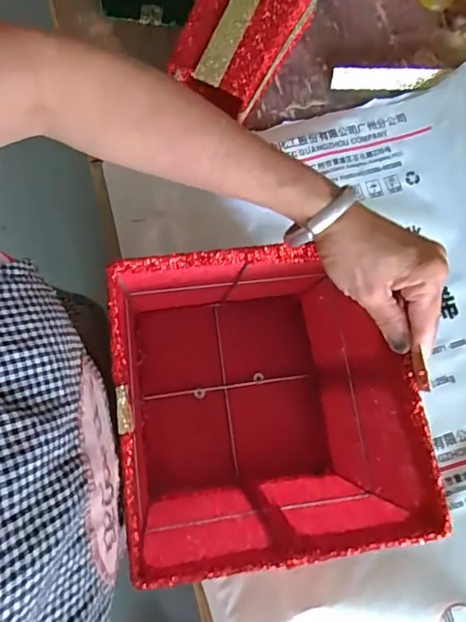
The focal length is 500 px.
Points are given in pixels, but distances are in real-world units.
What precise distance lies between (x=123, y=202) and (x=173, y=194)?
0.062 meters

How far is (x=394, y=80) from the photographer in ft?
2.182

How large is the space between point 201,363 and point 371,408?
0.710ft

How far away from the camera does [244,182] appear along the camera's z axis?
1.042 ft

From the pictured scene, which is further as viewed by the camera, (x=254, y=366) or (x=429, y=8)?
(x=429, y=8)

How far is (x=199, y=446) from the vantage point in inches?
23.01

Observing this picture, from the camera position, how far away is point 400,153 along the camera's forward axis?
2.165 ft

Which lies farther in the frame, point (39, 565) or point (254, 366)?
point (254, 366)

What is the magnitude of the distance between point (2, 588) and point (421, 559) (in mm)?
512

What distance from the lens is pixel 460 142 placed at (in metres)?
0.642

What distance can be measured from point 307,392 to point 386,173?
0.303m

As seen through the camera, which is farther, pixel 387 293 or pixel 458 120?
pixel 458 120

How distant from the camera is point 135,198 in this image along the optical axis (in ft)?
1.992

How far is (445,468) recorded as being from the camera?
60.6 cm

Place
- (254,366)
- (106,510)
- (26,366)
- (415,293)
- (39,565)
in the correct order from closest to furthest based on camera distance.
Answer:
(39,565)
(26,366)
(106,510)
(415,293)
(254,366)

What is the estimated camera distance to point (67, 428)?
0.238 m

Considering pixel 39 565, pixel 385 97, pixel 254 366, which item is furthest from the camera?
pixel 385 97

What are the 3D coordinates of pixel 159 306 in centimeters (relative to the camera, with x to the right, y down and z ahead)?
(-8.6, -1.0, 58.8)

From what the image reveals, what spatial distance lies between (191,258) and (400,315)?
14.9 cm

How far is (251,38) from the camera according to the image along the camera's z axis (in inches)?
21.73

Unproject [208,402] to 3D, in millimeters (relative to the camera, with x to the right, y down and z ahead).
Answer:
(-29, 99, 593)

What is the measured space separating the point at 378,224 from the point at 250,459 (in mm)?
343

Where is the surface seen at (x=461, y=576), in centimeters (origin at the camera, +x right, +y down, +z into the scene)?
(23.5, 26.7, 57.4)
